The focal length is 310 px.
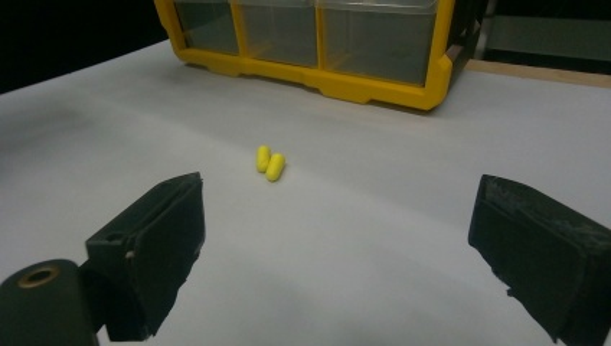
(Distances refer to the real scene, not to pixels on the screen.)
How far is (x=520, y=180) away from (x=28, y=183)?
1.322ft

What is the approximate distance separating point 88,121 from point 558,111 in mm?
494

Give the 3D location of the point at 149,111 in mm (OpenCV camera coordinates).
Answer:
(-183, -72, 367)

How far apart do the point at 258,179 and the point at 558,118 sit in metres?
0.275

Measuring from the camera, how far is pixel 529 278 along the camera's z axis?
0.228 ft

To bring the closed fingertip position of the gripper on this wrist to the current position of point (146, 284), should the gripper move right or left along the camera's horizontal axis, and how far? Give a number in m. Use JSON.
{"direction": "left", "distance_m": 0.042}

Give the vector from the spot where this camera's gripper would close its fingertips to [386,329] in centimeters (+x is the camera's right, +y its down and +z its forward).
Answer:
(3.1, 7.0, 4.0)

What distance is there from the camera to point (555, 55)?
1397mm

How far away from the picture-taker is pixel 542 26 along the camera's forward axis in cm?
136.5

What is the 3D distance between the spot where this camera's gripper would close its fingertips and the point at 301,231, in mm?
100

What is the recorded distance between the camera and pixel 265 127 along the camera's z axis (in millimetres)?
316

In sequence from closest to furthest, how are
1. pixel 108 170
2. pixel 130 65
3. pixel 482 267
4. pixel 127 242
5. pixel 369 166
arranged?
pixel 127 242
pixel 482 267
pixel 369 166
pixel 108 170
pixel 130 65

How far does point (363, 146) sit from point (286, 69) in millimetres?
159

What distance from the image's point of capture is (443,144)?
268 mm

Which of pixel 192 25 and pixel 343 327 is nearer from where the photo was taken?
pixel 343 327

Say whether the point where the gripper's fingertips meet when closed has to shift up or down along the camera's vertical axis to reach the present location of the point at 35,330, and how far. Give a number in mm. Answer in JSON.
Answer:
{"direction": "down", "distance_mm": 17}

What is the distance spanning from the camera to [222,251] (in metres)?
0.198

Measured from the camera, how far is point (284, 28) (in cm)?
34.9

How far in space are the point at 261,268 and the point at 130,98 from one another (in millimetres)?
331

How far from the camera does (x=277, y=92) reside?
14.86 inches

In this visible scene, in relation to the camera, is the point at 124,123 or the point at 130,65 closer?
the point at 124,123

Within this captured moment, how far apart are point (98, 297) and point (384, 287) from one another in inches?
5.57

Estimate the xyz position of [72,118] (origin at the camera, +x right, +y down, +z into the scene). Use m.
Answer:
(-0.276, -0.064, 0.370)

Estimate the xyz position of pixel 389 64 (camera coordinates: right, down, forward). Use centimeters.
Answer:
(8.3, -10.6, 30.5)

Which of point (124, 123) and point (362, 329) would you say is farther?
point (124, 123)

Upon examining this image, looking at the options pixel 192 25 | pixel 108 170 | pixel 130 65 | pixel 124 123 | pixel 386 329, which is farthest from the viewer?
pixel 130 65

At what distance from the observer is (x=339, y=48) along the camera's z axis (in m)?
0.326
